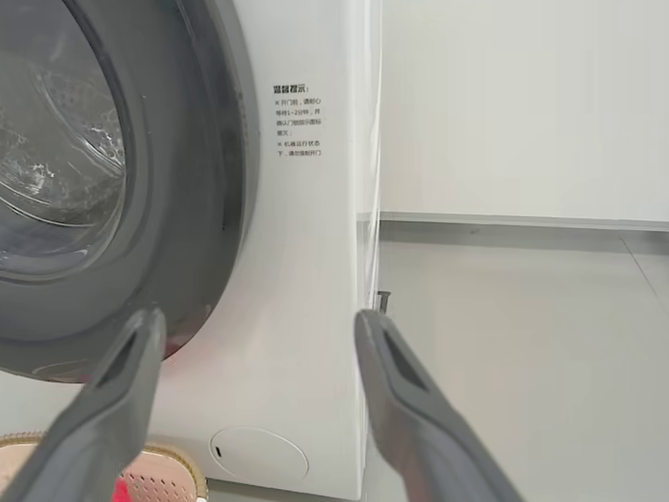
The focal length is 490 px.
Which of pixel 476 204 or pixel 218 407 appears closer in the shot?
pixel 218 407

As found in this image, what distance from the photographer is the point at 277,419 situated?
462 millimetres

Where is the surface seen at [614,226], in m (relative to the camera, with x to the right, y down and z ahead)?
(0.487, -0.041, 0.969)

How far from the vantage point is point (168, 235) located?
1.040 feet

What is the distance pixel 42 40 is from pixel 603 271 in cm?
93.3

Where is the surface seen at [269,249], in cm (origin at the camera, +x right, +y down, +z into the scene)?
(-4.8, -0.1, 35.6)

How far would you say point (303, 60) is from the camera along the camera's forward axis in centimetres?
28.6

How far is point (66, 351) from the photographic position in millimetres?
388

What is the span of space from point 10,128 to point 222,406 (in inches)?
12.56

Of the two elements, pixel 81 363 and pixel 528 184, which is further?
pixel 528 184

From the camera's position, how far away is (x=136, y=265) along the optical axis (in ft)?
1.119

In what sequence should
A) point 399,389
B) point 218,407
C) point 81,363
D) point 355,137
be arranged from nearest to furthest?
point 399,389, point 355,137, point 81,363, point 218,407

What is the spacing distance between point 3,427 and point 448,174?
825mm

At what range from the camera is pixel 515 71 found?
84.0cm

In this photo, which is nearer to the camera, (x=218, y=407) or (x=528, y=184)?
(x=218, y=407)

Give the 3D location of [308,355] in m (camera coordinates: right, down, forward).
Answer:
(-0.022, 0.087, 0.411)

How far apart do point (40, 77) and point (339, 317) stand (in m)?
0.299

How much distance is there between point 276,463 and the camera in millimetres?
505

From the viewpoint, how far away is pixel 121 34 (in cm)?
26.0

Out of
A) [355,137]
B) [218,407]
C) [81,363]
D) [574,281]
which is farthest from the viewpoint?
[574,281]

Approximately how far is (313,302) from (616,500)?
440mm

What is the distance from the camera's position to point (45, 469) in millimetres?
61

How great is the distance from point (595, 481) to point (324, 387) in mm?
369
